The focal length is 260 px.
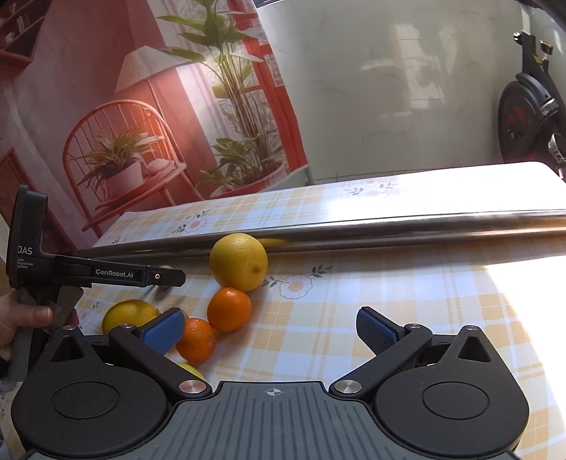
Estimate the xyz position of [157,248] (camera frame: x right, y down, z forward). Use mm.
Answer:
(-158, 3, 347)

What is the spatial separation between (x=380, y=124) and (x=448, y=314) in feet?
3.94

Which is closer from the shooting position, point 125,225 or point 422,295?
point 422,295

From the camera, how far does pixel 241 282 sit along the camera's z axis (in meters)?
0.23

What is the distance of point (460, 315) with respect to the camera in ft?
0.52

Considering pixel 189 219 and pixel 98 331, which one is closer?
pixel 98 331

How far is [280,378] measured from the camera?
178 millimetres

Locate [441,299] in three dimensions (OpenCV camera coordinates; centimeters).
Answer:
(13.6, 4.1, 17.6)

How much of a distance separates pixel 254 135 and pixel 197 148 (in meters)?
0.23

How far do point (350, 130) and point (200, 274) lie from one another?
3.752 ft

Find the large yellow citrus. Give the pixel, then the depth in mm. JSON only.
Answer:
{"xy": [239, 262], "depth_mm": 229}

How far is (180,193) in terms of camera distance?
0.94 metres

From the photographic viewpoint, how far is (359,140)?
1.18 meters

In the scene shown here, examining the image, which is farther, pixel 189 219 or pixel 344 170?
pixel 344 170

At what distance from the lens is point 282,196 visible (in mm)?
390

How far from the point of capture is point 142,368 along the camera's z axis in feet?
0.21

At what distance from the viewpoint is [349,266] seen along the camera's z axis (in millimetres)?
239

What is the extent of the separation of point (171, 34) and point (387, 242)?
95.8 centimetres

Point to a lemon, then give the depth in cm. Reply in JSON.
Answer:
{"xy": [129, 313], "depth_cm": 21.9}
